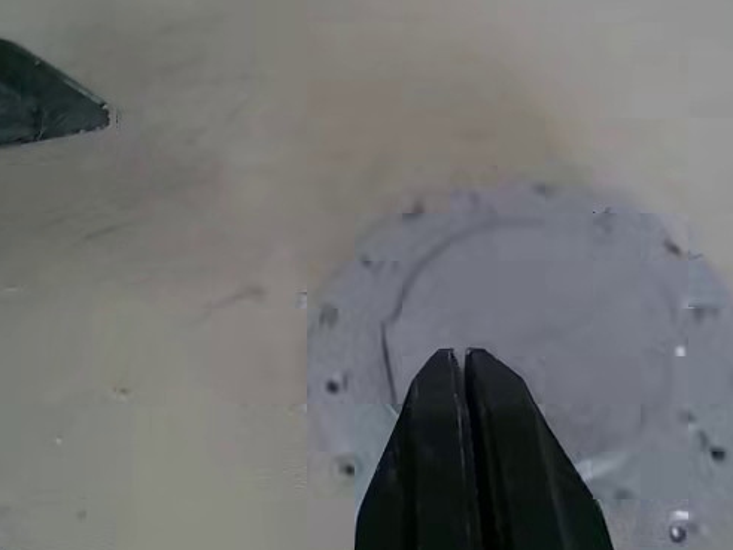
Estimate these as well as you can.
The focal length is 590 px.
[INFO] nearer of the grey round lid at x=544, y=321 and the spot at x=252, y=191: The grey round lid at x=544, y=321
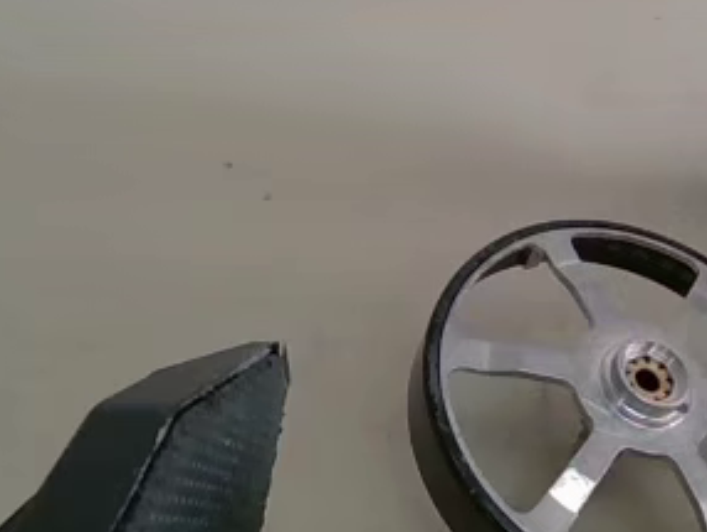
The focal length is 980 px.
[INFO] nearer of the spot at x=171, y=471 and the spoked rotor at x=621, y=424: The spot at x=171, y=471
